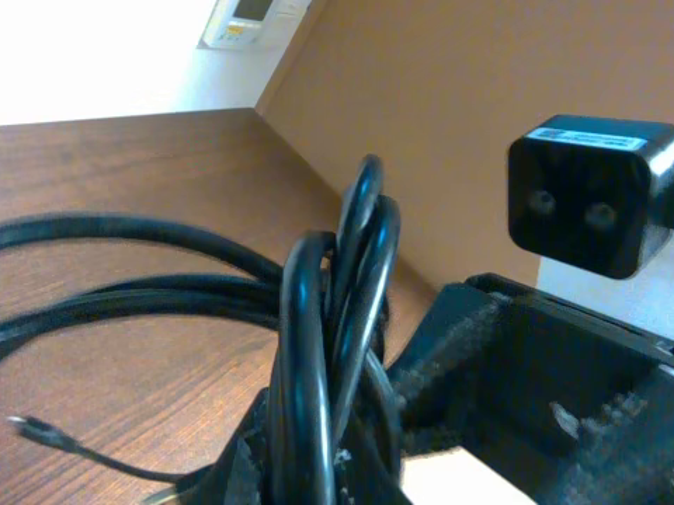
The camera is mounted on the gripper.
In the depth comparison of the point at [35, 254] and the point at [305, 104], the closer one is the point at [35, 254].
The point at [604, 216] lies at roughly 13.5 cm from the camera.
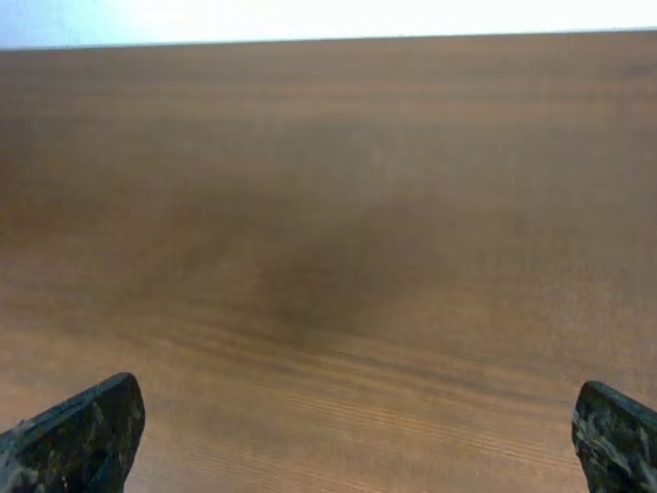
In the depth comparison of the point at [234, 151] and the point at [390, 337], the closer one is the point at [390, 337].
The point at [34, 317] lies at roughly 44.3 cm from the camera.
